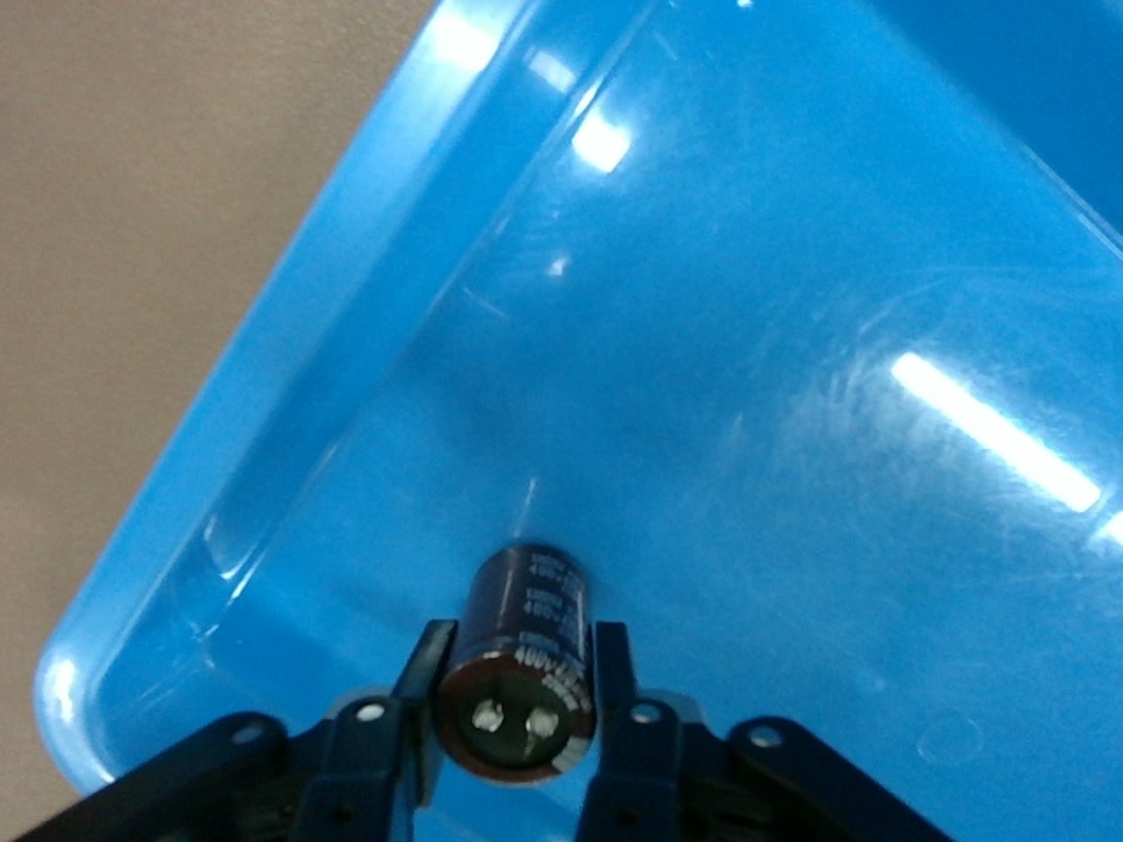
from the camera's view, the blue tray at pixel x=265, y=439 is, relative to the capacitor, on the left.
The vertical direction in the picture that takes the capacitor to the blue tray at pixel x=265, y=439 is up.
